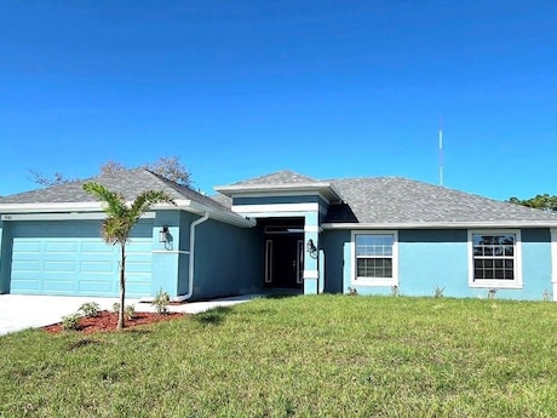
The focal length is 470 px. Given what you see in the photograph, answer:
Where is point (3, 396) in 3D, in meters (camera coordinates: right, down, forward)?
(-2.77, 1.89, 4.72)

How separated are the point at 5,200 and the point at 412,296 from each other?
540 inches

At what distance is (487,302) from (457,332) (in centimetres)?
648

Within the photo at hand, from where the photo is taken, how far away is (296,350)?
21.7ft

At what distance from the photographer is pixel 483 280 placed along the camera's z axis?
618 inches

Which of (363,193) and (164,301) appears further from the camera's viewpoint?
(363,193)

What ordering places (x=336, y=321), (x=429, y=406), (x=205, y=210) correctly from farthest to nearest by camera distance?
1. (x=205, y=210)
2. (x=336, y=321)
3. (x=429, y=406)

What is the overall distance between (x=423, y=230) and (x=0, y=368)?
44.4 feet

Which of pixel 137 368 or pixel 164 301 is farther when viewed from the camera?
pixel 164 301

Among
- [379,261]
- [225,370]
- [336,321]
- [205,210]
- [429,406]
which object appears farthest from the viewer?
[379,261]

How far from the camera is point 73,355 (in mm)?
6280

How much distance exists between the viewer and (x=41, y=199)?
14978mm

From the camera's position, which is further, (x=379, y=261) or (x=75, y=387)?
(x=379, y=261)

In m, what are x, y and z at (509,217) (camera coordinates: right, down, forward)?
(7.67, 0.29, 15.53)

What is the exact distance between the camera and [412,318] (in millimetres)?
9703

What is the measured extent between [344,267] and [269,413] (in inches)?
504

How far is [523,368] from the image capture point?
568 cm

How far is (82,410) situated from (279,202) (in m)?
12.4

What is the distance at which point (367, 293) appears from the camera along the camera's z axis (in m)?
16.3

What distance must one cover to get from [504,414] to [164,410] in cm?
309

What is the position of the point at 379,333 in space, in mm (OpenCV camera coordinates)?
(1707, 2107, 7893)

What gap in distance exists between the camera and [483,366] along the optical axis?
5.82 metres

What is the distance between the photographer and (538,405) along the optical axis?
4420 millimetres
